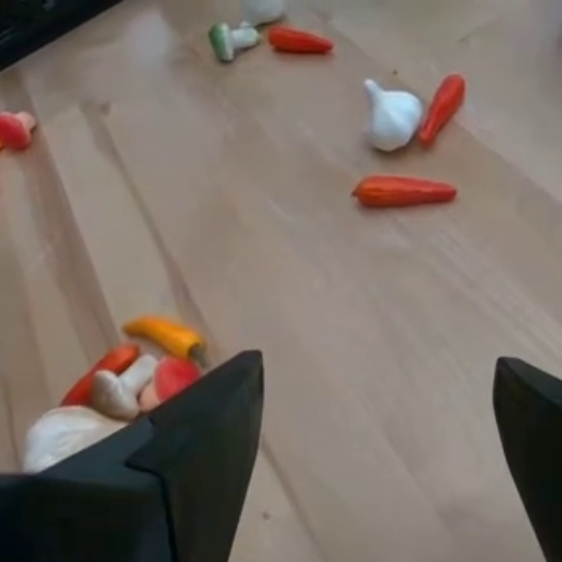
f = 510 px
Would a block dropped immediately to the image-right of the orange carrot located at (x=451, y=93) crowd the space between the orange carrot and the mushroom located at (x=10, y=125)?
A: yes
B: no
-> B
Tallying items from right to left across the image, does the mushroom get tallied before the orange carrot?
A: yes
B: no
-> B
